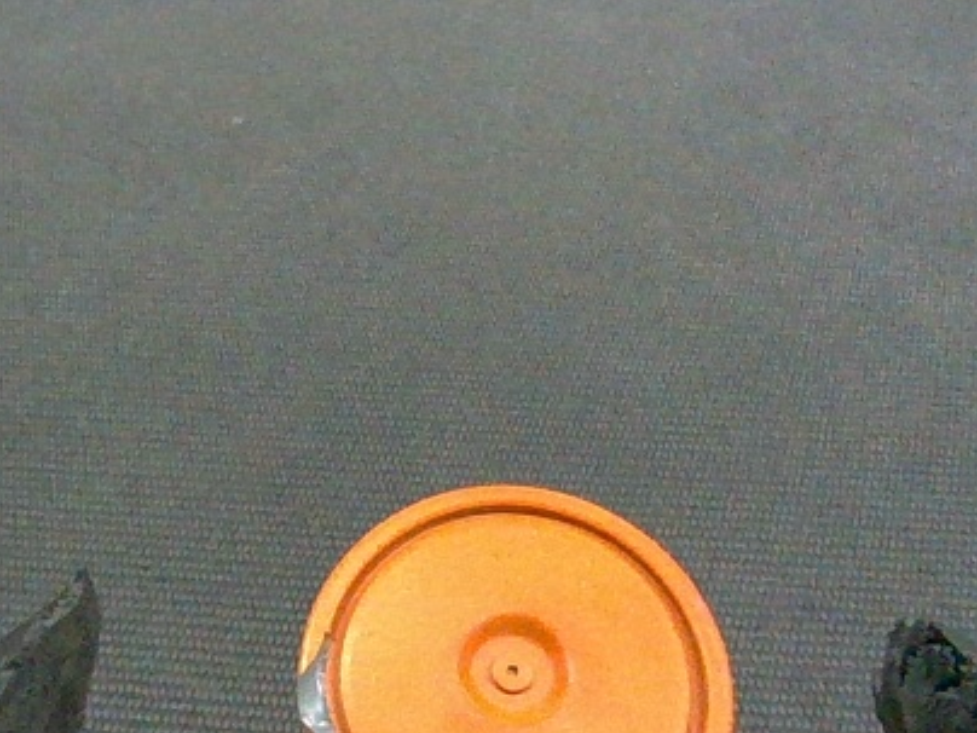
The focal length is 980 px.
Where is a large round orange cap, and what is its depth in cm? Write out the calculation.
Position in the image: (528, 664)
Edges: (330, 701), (721, 644)
Apparent span = √((721 - 330)² + (701 - 644)²) = 395 px
Actual span ≈ 4.1 cm
Depth = focal length · actual span / apparent span = 980 · 4.1 / 395 = 10.2 cm
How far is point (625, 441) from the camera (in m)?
0.223
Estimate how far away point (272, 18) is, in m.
0.358
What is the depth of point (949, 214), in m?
0.278
